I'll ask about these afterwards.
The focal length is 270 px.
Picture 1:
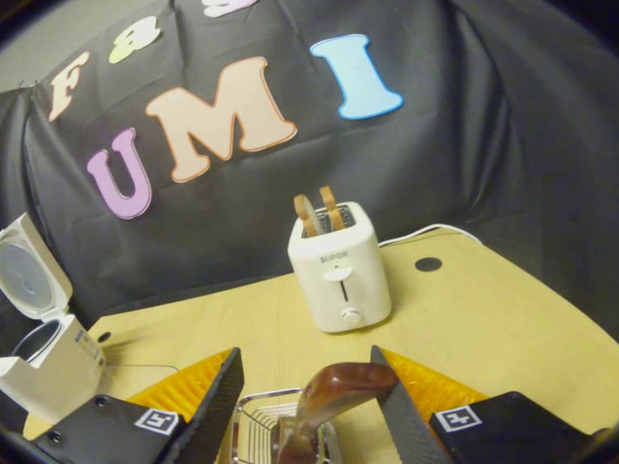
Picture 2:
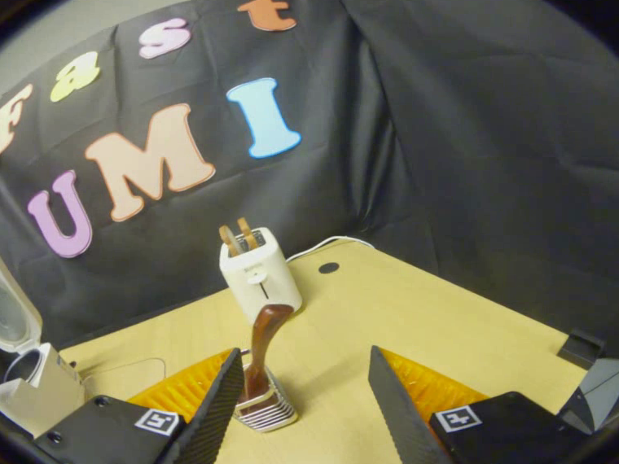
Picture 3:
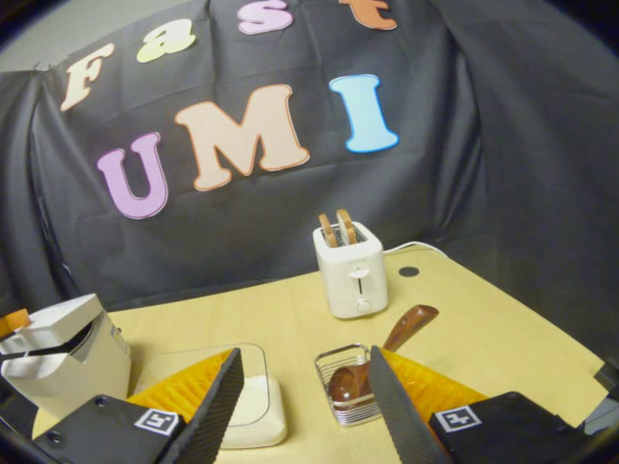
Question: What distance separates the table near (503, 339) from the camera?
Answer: 13.4 in

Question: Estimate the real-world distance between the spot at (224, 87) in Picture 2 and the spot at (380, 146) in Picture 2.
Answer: 23.1 in

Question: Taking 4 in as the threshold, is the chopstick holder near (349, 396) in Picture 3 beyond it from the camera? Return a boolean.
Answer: true

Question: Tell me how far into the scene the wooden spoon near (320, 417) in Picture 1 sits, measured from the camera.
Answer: 4.0 in

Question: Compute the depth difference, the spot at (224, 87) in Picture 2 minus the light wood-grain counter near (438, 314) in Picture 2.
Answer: 12.5 in

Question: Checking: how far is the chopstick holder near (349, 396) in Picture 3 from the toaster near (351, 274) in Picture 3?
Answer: 10.7 in

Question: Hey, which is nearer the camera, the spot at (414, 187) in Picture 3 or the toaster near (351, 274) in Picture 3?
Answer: the toaster near (351, 274) in Picture 3

